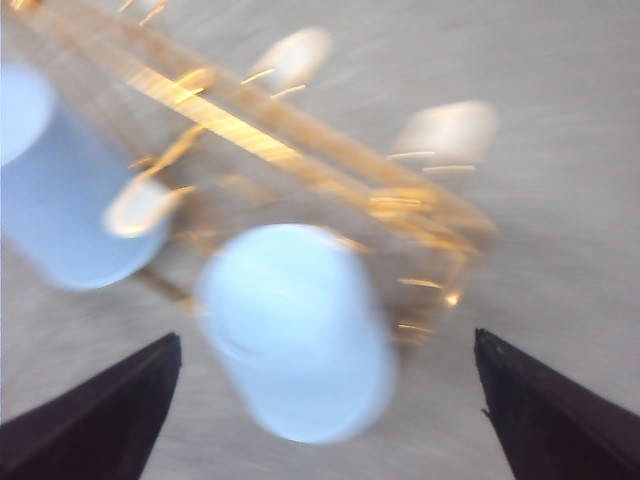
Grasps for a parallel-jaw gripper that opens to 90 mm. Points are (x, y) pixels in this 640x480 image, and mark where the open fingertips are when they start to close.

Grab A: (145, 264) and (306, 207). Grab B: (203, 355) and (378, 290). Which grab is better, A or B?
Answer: B

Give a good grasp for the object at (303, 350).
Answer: [[211, 389], [385, 295]]

